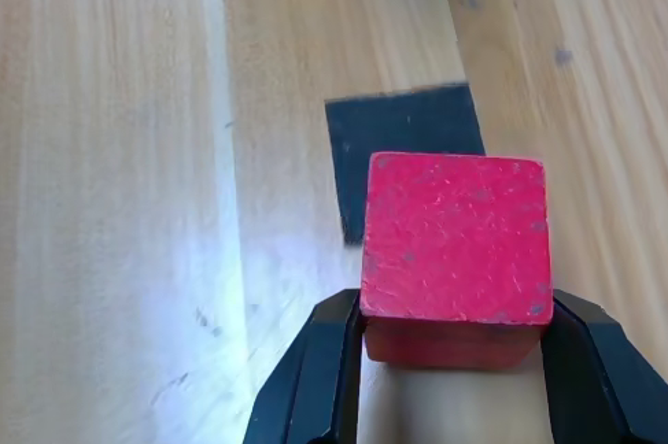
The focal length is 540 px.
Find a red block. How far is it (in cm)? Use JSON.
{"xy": [456, 289], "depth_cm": 11.1}
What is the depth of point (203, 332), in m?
0.158
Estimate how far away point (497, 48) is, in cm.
19.0
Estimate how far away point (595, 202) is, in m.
0.170
